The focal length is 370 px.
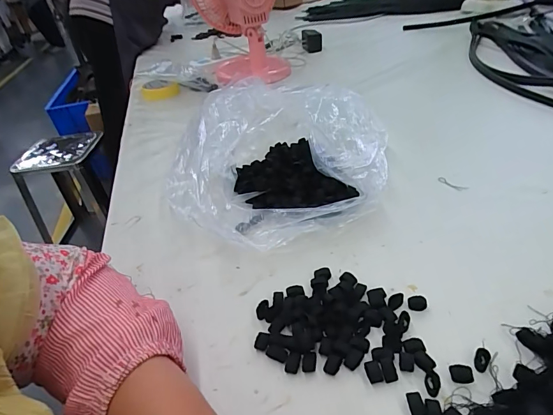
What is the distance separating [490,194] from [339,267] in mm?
235

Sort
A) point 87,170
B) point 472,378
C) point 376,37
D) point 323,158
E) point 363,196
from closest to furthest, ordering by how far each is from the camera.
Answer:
point 472,378
point 363,196
point 323,158
point 376,37
point 87,170

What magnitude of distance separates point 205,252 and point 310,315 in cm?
15.3

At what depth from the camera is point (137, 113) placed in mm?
808

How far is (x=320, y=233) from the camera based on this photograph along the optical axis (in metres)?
0.414

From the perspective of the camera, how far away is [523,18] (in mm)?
1064

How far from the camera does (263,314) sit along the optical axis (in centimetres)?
34.5

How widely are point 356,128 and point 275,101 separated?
0.699 ft

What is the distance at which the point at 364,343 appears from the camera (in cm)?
30.9

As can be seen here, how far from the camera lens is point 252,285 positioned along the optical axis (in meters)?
0.383

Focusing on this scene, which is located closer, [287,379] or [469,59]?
[287,379]

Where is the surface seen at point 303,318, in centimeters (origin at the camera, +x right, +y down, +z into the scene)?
(2.5, 10.0, 33.0)

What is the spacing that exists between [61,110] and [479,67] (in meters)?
1.971

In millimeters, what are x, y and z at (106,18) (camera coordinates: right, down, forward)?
(-523, -579, 1152)

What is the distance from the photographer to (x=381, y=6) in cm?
137.6

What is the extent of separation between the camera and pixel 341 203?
41.7cm

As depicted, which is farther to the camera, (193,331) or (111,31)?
(111,31)

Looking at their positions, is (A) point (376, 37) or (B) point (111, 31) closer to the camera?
(A) point (376, 37)

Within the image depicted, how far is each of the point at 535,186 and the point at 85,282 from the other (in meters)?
0.514

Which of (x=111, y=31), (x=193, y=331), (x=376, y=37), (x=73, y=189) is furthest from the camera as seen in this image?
(x=73, y=189)

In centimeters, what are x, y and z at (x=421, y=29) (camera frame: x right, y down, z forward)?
(46.1, -56.4, 115.7)

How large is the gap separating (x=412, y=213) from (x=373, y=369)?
8.20 inches

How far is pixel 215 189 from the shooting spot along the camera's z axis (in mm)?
490
